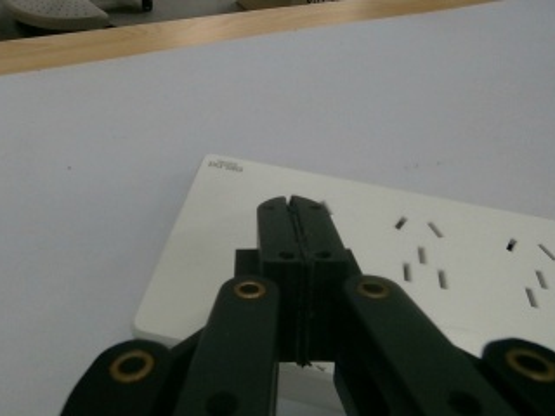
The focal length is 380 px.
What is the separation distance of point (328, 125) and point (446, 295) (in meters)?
0.133

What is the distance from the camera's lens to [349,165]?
212 millimetres

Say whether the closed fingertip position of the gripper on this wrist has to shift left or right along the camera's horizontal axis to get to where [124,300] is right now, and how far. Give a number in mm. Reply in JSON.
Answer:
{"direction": "left", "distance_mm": 60}

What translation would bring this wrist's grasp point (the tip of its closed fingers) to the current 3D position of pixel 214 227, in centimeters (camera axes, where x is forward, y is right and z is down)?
(2.5, -2.5, 0.1)

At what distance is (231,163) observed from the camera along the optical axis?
0.533 feet

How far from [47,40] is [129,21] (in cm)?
163.2

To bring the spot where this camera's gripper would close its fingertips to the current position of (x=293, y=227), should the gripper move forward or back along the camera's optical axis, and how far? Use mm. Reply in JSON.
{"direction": "back", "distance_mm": 17}

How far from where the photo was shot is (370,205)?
0.517ft

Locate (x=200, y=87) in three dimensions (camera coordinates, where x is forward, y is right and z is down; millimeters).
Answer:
(245, -52, -80)

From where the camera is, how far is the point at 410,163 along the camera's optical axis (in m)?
0.221

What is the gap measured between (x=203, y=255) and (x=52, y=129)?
0.440 feet

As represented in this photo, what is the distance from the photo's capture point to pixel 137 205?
171 millimetres

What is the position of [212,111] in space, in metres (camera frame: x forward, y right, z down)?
(0.229, -0.041, -0.060)

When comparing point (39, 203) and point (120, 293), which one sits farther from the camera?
point (39, 203)

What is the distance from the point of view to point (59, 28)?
141.5 cm

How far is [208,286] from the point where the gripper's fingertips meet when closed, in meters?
0.032

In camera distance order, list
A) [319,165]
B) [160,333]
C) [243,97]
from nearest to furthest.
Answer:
[160,333] < [319,165] < [243,97]

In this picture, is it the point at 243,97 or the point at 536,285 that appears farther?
the point at 243,97

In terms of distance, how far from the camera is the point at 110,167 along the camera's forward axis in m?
0.185

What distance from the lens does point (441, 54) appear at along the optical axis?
1.090ft

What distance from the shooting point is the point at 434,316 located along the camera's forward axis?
0.127m

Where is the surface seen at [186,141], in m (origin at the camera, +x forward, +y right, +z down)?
(0.207, -0.051, -0.037)

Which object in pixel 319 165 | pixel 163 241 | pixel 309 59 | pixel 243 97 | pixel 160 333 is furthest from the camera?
pixel 309 59

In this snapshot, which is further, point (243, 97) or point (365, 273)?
point (243, 97)

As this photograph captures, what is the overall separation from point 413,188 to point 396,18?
25.2 cm

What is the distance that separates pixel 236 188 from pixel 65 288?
77 mm

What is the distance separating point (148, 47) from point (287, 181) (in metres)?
0.229
